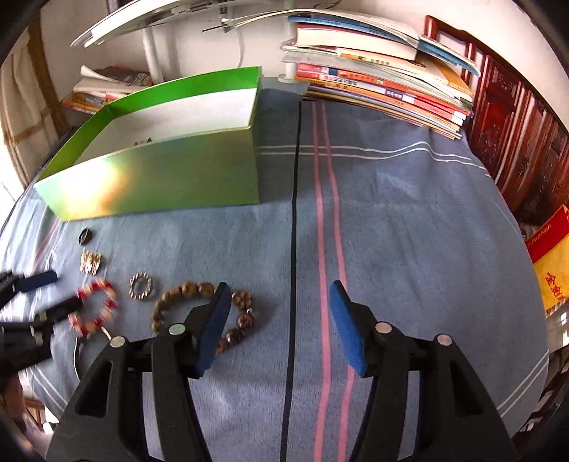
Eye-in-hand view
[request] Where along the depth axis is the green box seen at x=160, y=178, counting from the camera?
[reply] Approximately 6.0 in
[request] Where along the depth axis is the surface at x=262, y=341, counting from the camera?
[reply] Approximately 4.9 in
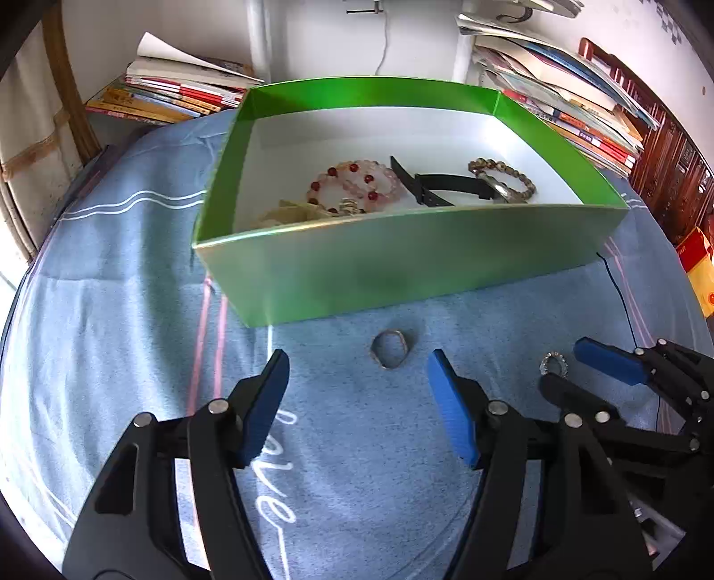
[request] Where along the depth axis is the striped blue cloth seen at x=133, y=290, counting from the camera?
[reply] Approximately 6.2 in
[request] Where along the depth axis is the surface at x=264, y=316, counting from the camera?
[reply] Approximately 5.6 in
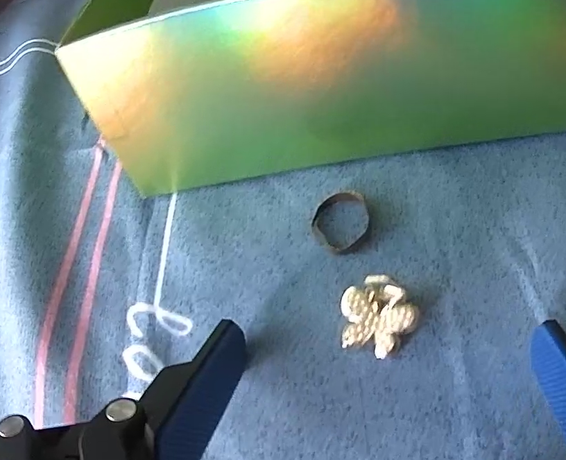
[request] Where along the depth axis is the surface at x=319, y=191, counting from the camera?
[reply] Approximately 6.1 in
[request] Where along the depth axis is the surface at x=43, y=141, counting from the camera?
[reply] Approximately 8.0 in
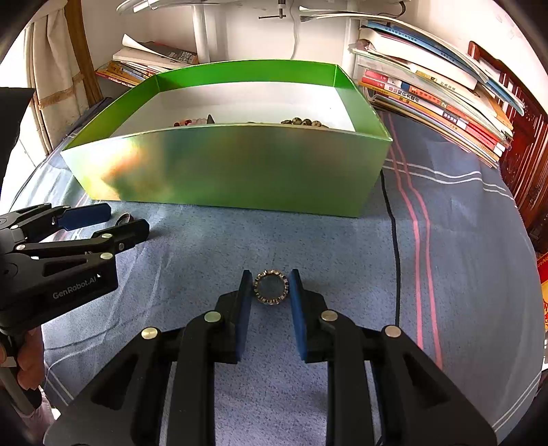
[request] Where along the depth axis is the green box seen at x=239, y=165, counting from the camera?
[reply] Approximately 5.0 in
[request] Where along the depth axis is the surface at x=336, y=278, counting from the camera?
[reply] Approximately 5.2 in
